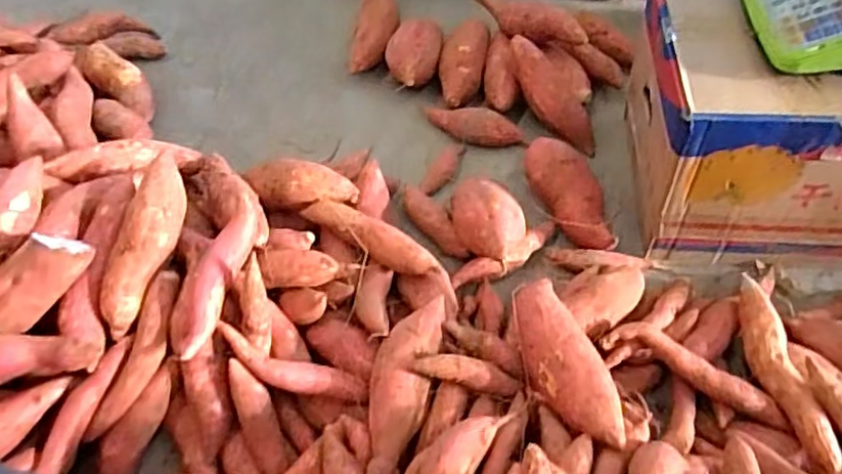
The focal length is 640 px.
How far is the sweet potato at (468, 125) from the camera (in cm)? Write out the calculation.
Opposite edges: (433, 126), (518, 126)
Physical size ≈ 13.7 cm
Apparent size = 518 - 433 = 85 px
Depth = focal length * physical size / apparent size = 640 * 13.7 / 85 = 103.2 cm
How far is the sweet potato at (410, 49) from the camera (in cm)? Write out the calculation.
Opposite edges: (414, 18), (415, 90)
Physical size ≈ 12.5 cm
Apparent size = sqrt((415 - 414)^2 + (90 - 18)^2) = 72 px
Depth = focal length * physical size / apparent size = 640 * 12.5 / 72 = 111.1 cm
